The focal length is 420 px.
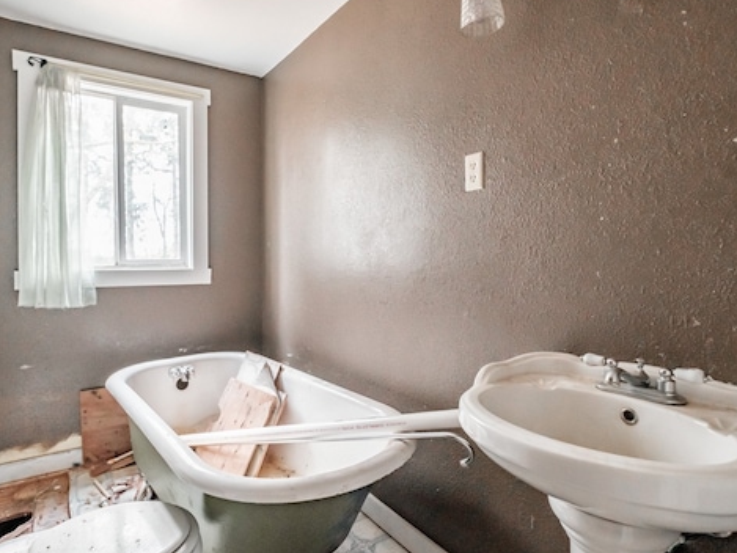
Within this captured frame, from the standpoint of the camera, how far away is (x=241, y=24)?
211 cm

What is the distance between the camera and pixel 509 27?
51.0 inches

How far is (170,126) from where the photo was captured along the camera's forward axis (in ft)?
8.20

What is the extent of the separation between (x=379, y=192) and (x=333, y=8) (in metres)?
1.00

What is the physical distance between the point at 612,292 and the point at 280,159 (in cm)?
202

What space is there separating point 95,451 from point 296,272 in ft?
4.84

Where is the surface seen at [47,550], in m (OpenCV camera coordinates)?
(-0.82, 0.69, 1.03)

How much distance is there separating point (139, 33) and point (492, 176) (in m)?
2.09

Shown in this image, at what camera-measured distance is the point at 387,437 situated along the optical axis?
128 centimetres

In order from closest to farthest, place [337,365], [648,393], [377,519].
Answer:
1. [648,393]
2. [377,519]
3. [337,365]

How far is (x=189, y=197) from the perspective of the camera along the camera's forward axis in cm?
254

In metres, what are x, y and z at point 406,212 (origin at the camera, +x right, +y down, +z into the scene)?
(0.14, -0.26, 1.68)

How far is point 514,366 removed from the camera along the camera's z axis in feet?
3.69

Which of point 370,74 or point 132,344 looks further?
point 132,344

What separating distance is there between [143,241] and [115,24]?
3.85 feet

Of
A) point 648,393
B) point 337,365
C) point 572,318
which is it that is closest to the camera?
point 648,393

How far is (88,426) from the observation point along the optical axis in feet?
7.28

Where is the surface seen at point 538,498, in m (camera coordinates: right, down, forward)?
(0.47, 0.62, 1.24)

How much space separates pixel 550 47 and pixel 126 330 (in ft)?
7.97

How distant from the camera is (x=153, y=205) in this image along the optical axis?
2460 mm

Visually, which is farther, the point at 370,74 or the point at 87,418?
the point at 87,418

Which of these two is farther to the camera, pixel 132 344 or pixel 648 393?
pixel 132 344

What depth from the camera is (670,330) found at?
1004mm
